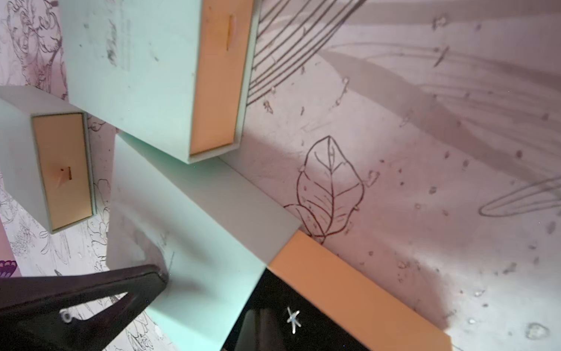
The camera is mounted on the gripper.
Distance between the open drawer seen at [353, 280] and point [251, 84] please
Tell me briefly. Close to 3.6 in.
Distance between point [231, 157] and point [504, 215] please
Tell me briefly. Close to 4.3 in.
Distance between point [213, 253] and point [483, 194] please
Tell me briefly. Close to 3.9 in.
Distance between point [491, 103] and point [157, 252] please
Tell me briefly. Close to 5.7 in.
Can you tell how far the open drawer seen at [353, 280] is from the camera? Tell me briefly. It's roughly 4.1 in from the lens.
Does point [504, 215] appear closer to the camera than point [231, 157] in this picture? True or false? true
